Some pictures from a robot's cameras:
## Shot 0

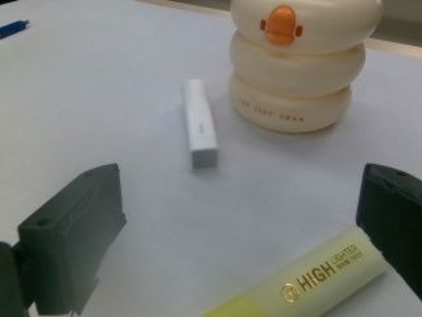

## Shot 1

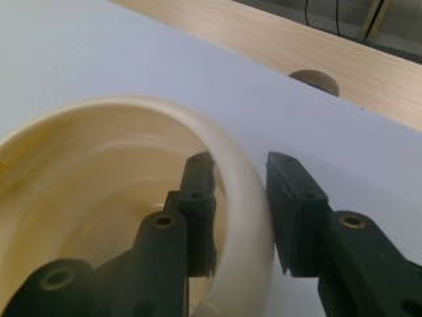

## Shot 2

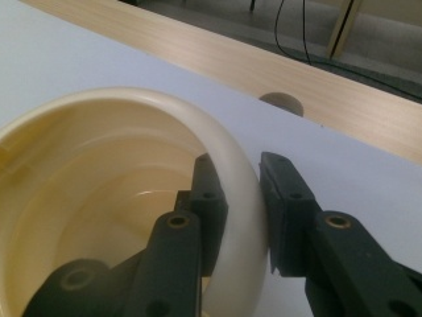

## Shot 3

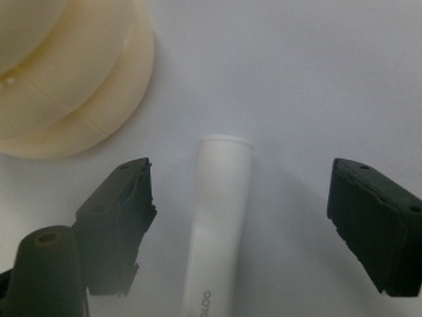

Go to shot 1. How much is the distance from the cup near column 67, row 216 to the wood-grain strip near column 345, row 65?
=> 265 millimetres
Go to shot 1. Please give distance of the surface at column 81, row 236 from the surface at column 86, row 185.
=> 30 millimetres
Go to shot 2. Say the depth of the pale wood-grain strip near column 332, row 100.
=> 302 millimetres
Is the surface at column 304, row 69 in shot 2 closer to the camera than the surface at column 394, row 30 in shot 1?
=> yes
